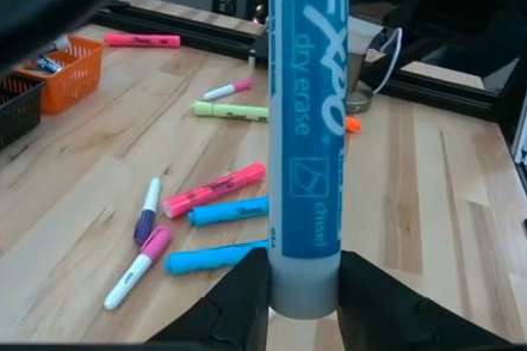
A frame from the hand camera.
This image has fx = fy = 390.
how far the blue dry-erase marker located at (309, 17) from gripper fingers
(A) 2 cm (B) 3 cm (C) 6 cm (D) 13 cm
(C)
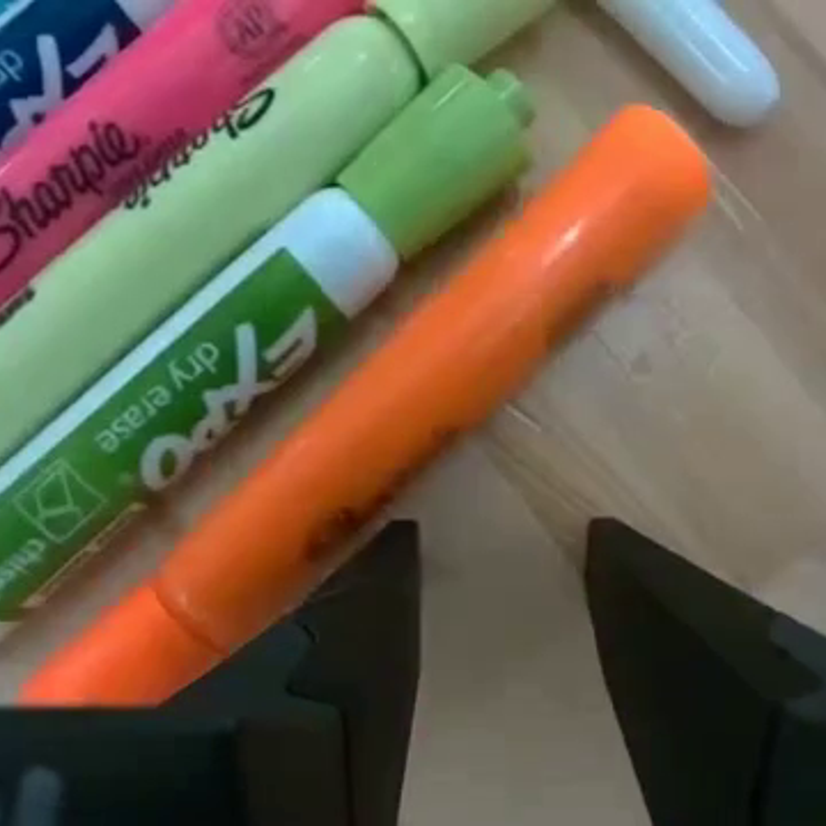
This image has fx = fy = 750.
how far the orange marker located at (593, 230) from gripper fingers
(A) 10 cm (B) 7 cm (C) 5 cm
(C)
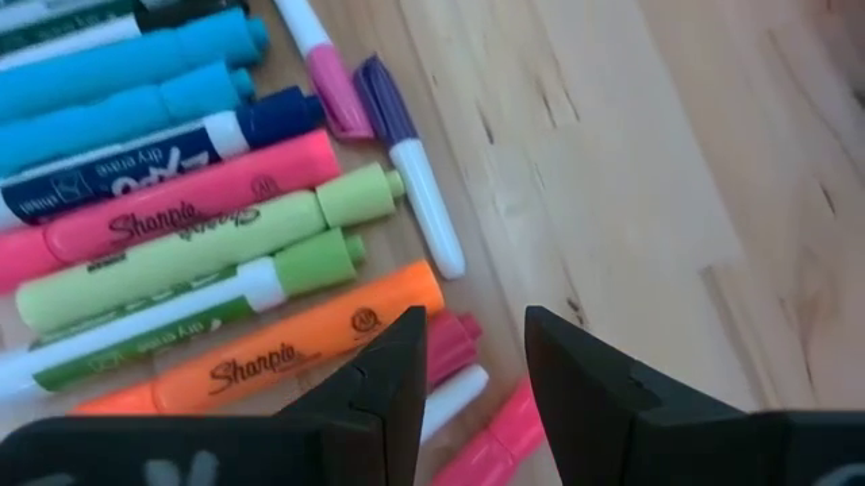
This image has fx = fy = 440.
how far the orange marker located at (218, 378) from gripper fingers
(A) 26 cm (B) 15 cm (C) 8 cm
(C)
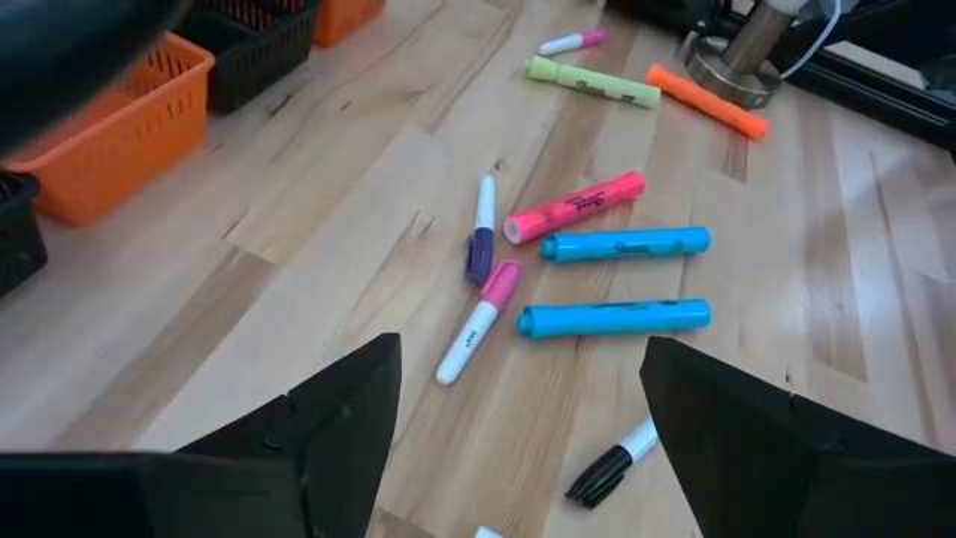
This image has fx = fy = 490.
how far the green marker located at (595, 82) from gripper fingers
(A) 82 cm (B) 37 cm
(B)
